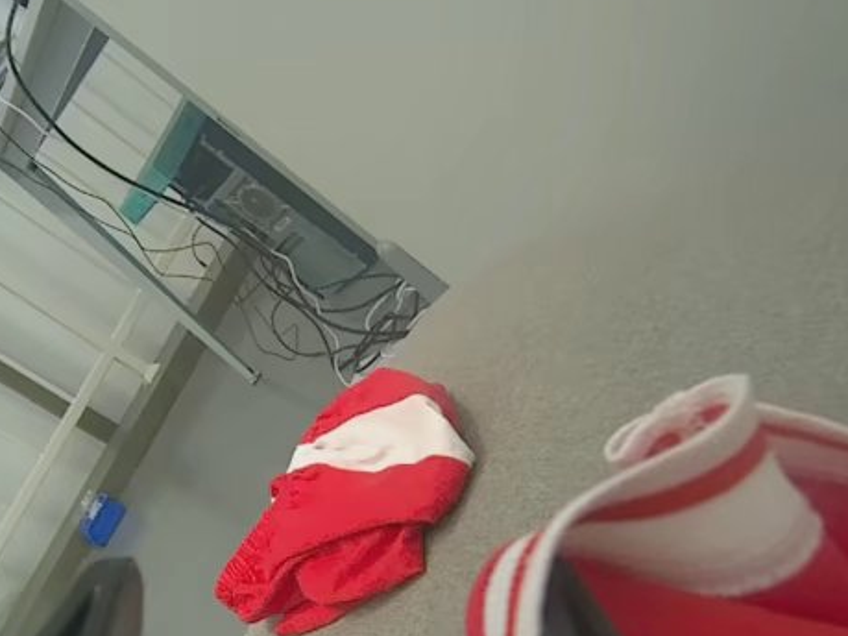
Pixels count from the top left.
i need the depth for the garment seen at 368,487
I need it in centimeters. I'd say 47.7 cm.
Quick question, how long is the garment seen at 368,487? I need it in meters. It comes to about 0.169 m.
